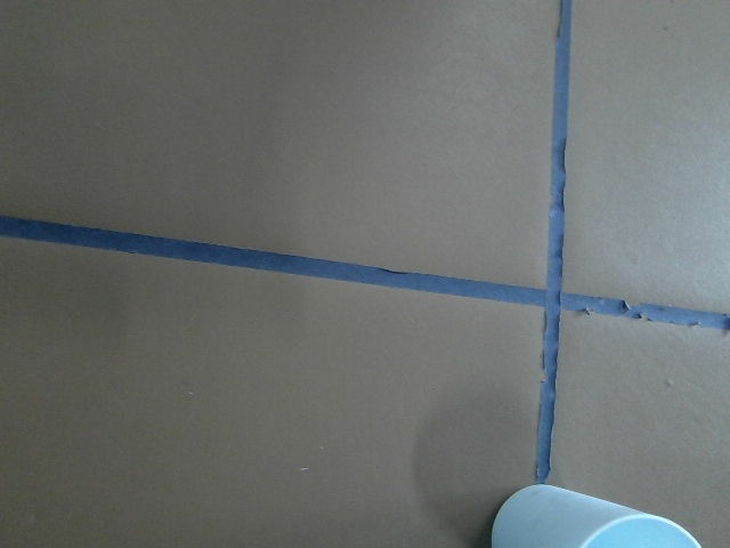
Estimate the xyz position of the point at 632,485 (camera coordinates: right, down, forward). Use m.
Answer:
(0.157, 0.123, 0.312)

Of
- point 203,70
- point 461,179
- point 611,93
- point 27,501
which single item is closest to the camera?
point 27,501

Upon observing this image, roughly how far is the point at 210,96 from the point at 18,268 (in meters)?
0.129

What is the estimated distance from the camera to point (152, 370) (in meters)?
0.266

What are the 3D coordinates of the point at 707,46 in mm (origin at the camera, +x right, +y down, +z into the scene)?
(228, -154, 351)

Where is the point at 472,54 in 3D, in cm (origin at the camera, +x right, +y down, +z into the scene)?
(6.4, -13.2, 31.5)

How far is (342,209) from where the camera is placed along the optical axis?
0.292 m

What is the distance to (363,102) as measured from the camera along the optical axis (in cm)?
30.0

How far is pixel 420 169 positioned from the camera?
0.303 metres

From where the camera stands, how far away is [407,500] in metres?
0.285

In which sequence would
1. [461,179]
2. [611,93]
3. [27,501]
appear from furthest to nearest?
[611,93], [461,179], [27,501]

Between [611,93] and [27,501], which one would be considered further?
[611,93]

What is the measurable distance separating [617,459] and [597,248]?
0.125 m

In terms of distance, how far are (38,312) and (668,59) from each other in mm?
399

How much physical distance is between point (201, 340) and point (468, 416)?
0.150 meters

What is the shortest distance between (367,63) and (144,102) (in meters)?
0.123

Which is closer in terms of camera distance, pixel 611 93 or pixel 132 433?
pixel 132 433

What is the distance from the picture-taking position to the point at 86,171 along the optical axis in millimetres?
267

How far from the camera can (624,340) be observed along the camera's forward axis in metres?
0.319

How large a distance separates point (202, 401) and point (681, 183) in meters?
0.316

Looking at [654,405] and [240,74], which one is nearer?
[240,74]

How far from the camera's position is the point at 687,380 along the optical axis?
1.067 feet

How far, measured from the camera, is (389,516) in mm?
283
